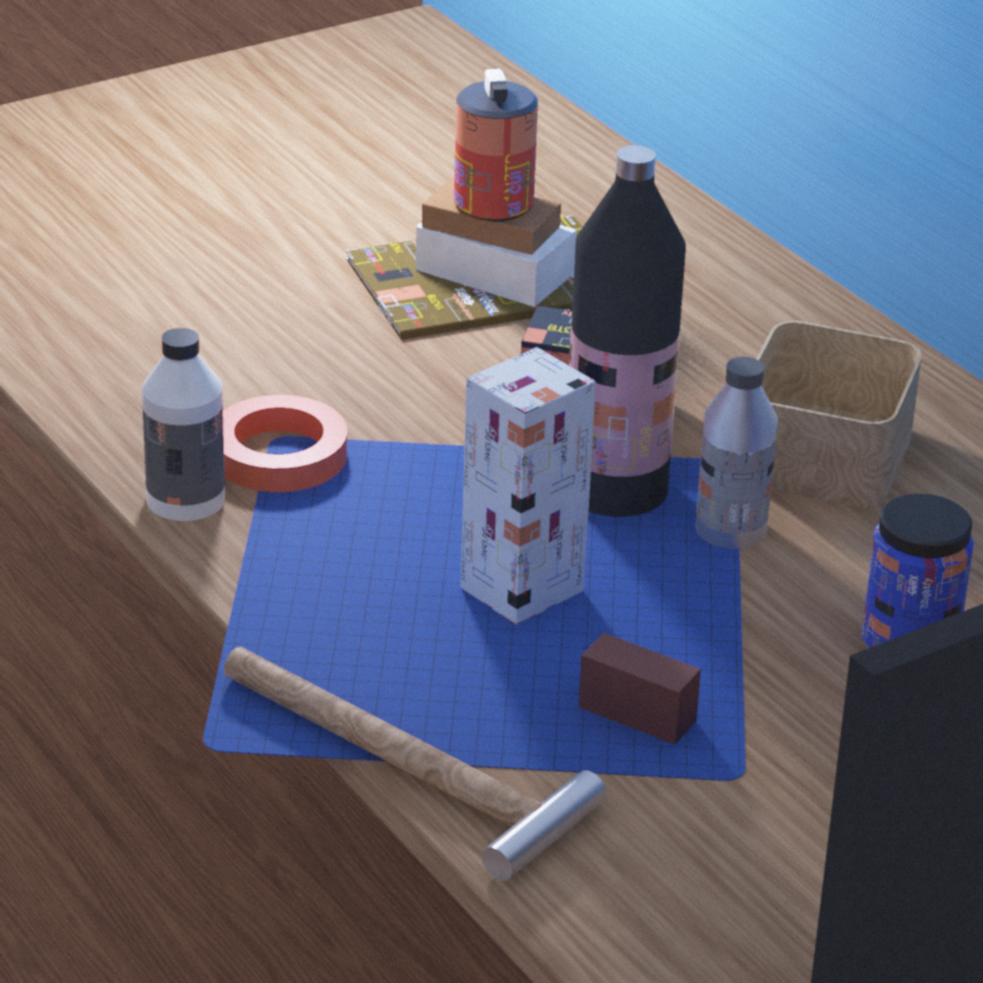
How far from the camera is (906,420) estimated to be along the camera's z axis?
246.4 cm

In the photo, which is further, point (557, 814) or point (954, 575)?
point (954, 575)

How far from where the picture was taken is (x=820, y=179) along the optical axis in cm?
272.7

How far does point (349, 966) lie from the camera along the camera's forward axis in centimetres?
283.0

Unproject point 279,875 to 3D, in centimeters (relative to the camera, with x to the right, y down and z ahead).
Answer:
(-21.4, 38.7, 293.9)

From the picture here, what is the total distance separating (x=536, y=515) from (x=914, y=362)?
438mm

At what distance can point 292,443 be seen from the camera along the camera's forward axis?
2485 mm

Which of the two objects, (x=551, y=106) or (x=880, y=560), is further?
(x=551, y=106)

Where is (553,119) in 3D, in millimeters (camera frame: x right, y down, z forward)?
(65, -386, 3023)

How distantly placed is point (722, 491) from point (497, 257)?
0.429 metres

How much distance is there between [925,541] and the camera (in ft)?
7.148

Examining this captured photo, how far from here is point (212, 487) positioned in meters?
2.380

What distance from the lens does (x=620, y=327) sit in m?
2.307

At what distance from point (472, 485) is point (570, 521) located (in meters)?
0.082

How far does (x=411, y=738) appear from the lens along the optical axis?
2111mm

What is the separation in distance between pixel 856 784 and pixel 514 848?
1.651ft

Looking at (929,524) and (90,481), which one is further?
(90,481)
